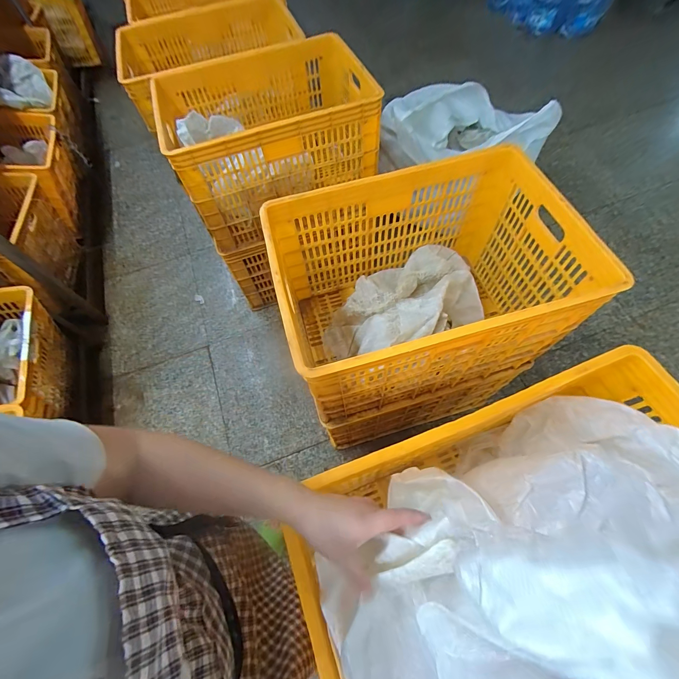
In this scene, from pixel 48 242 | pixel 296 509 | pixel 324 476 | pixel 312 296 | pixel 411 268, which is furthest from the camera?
pixel 48 242

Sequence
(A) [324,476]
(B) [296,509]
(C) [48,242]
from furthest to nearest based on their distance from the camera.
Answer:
1. (C) [48,242]
2. (A) [324,476]
3. (B) [296,509]

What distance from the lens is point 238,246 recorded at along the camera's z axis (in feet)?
4.152

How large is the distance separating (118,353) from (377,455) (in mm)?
1606

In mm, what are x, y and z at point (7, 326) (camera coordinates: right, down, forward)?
(-1187, -45, 1160)

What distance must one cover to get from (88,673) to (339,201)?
83.5 centimetres

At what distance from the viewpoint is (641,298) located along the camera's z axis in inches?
59.88

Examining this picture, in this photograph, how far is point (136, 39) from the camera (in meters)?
1.443

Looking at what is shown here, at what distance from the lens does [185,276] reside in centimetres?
181.2

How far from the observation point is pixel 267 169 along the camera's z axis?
1.064m

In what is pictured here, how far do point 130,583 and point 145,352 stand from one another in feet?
5.331

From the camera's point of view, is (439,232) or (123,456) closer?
(123,456)

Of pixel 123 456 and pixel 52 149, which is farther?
pixel 52 149

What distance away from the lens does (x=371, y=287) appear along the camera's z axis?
92.8cm

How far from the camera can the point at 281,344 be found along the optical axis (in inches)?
60.04

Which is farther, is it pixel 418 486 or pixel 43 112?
pixel 43 112

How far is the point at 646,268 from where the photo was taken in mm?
1613

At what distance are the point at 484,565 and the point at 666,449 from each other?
0.502 m

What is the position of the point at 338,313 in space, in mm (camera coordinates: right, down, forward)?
(-2, -82, 1007)

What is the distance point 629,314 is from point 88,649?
1.983 metres

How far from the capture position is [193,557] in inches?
16.46

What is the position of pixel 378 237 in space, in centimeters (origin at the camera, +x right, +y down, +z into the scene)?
(11.8, -30.5, 97.1)

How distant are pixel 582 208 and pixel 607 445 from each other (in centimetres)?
180.3
